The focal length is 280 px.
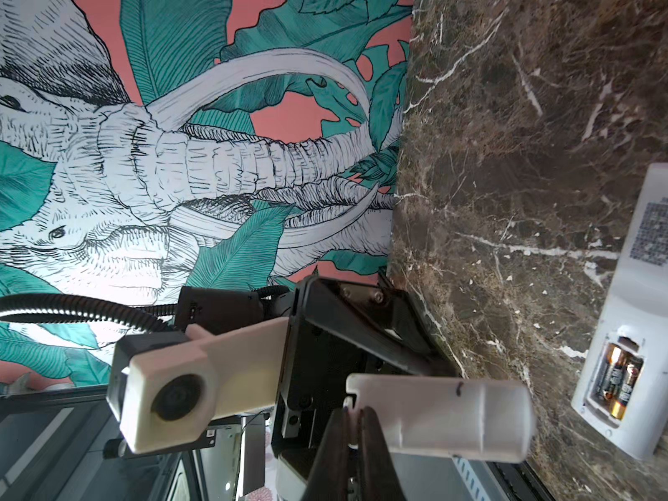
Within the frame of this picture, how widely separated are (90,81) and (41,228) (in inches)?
11.58

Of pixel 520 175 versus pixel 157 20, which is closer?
pixel 520 175

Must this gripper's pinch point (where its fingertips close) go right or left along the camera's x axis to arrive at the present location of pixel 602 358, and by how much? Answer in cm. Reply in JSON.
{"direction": "right", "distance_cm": 19.6}

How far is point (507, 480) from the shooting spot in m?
0.311

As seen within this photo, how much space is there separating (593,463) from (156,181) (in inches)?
30.45

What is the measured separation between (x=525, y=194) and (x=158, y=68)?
0.655 meters

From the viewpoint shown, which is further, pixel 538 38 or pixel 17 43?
pixel 17 43

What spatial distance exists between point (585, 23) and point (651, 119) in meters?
0.101

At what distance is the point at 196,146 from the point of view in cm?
61.0

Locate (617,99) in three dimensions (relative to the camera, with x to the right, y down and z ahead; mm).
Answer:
(212, -106, 200)

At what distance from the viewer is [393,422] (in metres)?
0.091

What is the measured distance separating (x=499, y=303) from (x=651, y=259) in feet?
0.530

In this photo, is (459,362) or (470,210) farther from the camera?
(459,362)

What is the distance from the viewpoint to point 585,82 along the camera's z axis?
22.3cm

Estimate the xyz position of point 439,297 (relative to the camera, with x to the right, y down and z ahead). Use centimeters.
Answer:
(17.7, 7.4, 45.5)

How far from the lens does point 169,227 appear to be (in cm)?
65.3

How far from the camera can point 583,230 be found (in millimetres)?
224

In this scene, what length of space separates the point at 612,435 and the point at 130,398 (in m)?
0.298

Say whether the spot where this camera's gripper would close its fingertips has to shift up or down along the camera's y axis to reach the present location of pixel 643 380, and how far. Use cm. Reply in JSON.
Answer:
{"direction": "down", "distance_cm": 2.7}

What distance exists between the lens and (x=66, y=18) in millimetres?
523

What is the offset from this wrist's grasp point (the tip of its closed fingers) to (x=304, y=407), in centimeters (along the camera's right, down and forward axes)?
(-2.1, 2.9, 6.5)

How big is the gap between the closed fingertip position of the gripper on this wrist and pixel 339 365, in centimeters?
7.4

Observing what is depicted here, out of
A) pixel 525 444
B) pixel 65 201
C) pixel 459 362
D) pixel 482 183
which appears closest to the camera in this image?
pixel 525 444

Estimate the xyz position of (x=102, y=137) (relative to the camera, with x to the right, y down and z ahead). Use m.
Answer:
(-0.446, -0.203, 0.581)

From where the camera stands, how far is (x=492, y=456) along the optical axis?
3.27 inches

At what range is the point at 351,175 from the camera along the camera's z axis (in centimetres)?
67.8

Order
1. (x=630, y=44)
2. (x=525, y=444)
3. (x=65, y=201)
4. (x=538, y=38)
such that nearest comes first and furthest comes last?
(x=525, y=444)
(x=630, y=44)
(x=538, y=38)
(x=65, y=201)
